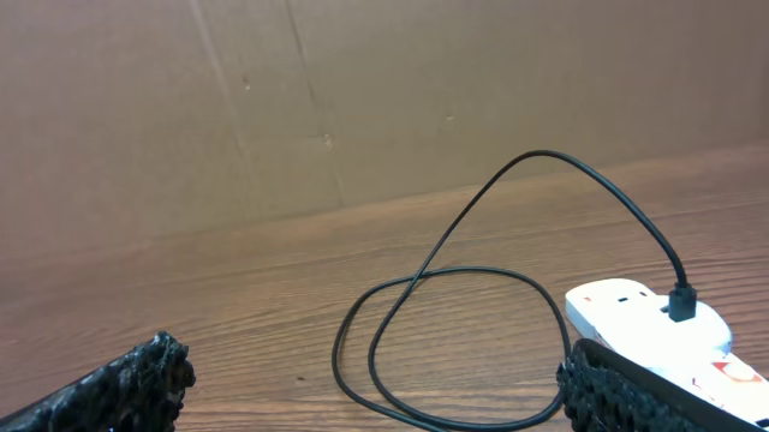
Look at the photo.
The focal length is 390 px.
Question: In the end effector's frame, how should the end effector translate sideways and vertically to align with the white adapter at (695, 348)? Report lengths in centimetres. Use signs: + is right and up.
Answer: (18.1, -9.2)

